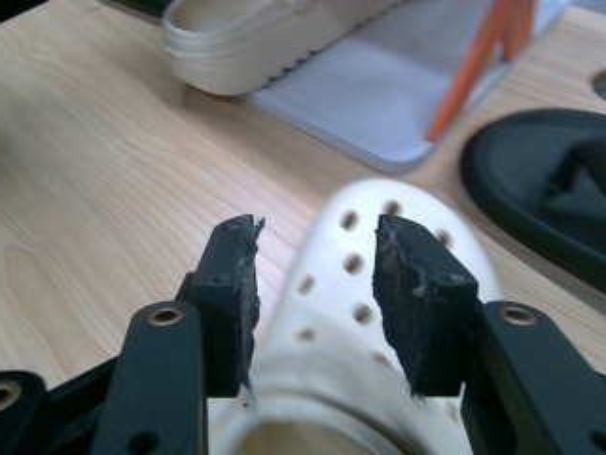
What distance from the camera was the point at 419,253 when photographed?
8.5cm

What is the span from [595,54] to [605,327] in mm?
235

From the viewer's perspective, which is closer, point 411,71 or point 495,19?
point 495,19

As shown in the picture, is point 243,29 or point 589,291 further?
point 243,29

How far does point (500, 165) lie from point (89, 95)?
33.4 centimetres

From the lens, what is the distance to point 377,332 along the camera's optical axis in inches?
5.48

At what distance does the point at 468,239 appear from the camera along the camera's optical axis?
17.2cm

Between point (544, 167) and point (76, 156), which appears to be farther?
point (76, 156)

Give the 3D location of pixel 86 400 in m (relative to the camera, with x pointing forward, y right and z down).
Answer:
(0.063, -0.034, 0.027)

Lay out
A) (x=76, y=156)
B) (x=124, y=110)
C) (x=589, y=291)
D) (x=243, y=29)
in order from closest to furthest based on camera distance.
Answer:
(x=589, y=291), (x=243, y=29), (x=76, y=156), (x=124, y=110)

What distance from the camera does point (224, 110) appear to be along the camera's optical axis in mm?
327

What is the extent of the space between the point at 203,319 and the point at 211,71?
0.845 feet

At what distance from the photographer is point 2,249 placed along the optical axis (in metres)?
0.264

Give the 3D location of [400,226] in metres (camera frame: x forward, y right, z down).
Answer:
(0.098, 0.023, 0.000)

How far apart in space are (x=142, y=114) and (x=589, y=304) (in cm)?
33.0

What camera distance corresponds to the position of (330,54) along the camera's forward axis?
1.131 ft

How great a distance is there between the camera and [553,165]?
0.243 meters

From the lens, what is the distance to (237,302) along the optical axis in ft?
0.241

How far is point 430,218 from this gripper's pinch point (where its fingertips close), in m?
0.079

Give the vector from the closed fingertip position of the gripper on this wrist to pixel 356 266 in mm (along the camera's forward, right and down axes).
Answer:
(49, 17, 9)

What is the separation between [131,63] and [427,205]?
0.328 m

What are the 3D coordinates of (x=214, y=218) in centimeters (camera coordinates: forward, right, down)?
(26.5, -5.7, -0.6)

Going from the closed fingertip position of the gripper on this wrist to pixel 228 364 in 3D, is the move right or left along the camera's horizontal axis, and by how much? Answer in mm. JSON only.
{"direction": "left", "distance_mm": 17}

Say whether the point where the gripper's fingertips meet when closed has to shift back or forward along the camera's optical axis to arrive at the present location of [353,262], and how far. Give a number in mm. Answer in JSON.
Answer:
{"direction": "forward", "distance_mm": 51}

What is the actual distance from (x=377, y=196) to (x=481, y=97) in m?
0.174

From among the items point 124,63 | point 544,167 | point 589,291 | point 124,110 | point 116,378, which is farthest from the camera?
point 124,63

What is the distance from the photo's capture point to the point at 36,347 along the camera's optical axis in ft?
0.729
